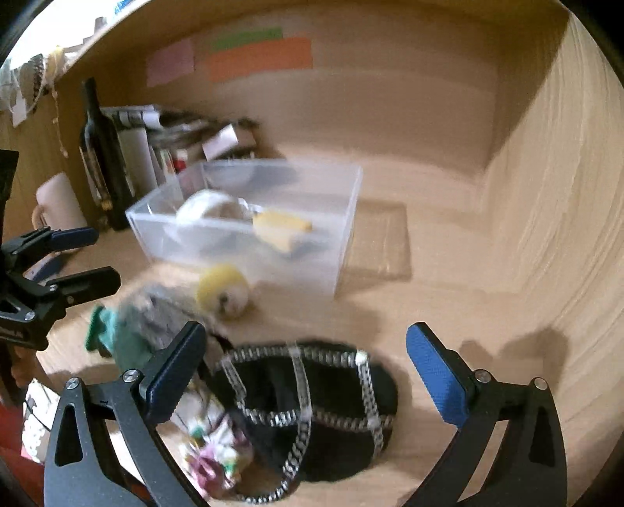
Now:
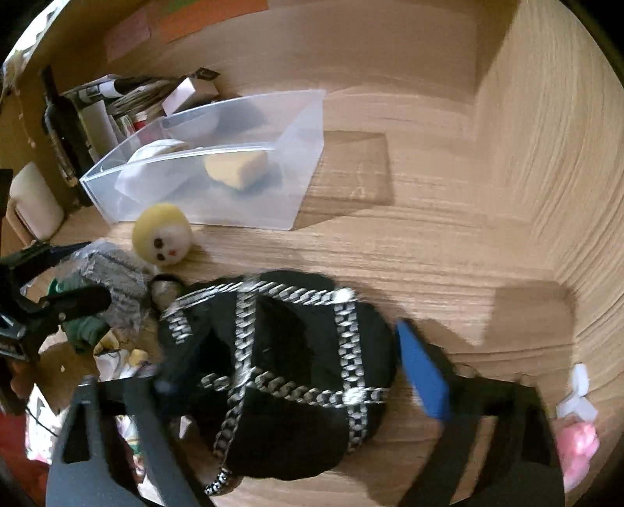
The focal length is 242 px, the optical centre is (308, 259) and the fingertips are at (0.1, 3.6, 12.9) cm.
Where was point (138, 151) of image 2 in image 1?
[190, 201]
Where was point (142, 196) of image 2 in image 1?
[190, 242]
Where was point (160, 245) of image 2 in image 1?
[225, 301]
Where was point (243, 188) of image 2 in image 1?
[289, 254]
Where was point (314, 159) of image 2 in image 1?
[348, 232]
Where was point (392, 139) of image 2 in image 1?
[411, 210]
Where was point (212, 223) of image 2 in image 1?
[262, 281]
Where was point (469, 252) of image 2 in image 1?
[468, 323]
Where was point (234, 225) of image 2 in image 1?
[281, 286]
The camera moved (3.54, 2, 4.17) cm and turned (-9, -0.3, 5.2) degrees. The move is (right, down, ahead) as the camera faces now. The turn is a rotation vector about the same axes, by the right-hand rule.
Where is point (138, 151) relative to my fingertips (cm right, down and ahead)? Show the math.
Same point in image 1: (190, 201)
Lens distortion: too large to triangulate
Depth: about 18.2 cm
Right of the camera: about -17.4 cm
Down from the camera: about -11.0 cm
Offset = (right, down, depth) - fingertips = (-17.4, -11.0, 18.2) - (0.1, 3.6, 12.9) = (-17.5, -14.6, 5.3) cm
If I closed now, would that point be between the fingertips? no
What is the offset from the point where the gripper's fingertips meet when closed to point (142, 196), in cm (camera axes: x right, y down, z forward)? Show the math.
Same point in image 1: (190, 242)
Lens distortion: too large to triangulate
Depth: about 16.8 cm
Right of the camera: about -14.4 cm
Down from the camera: about -5.5 cm
Offset = (right, down, depth) - fingertips = (-14.4, -5.5, 16.8) - (0.1, 3.6, 12.9) = (-14.5, -9.1, 3.9) cm
If I closed now, would that point be between the fingertips? no
